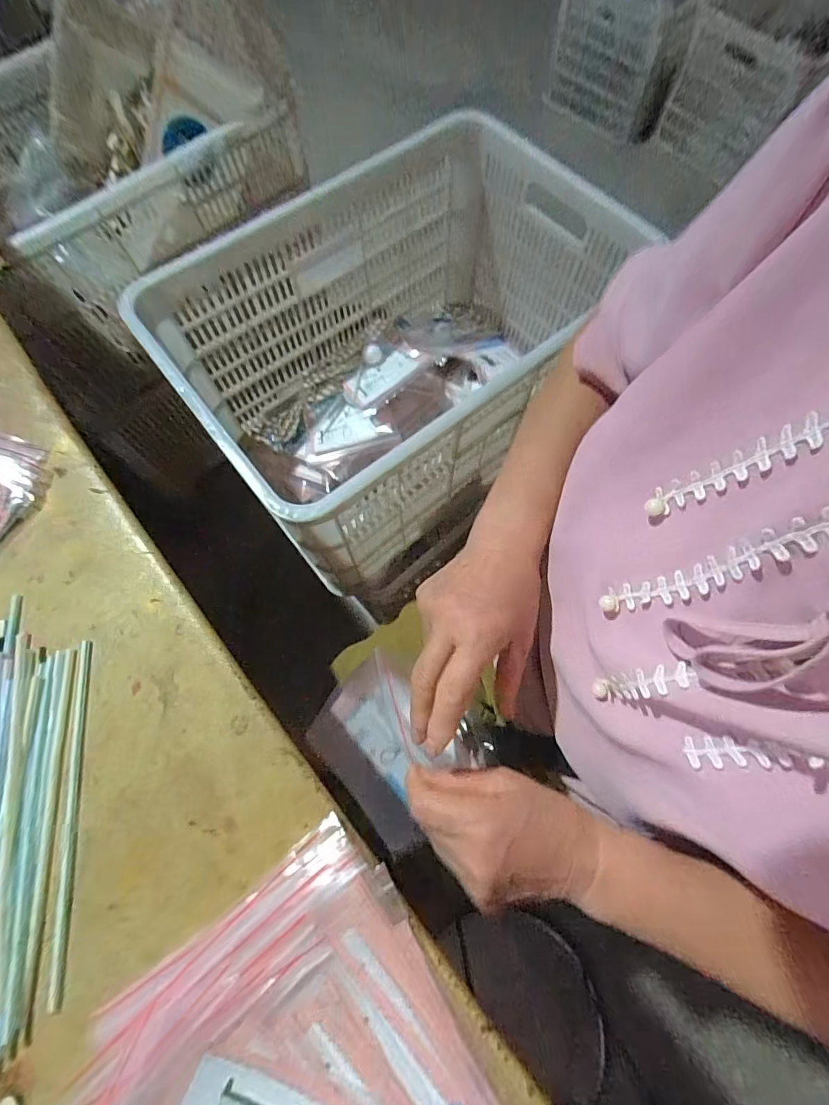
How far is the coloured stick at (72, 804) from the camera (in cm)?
29.7
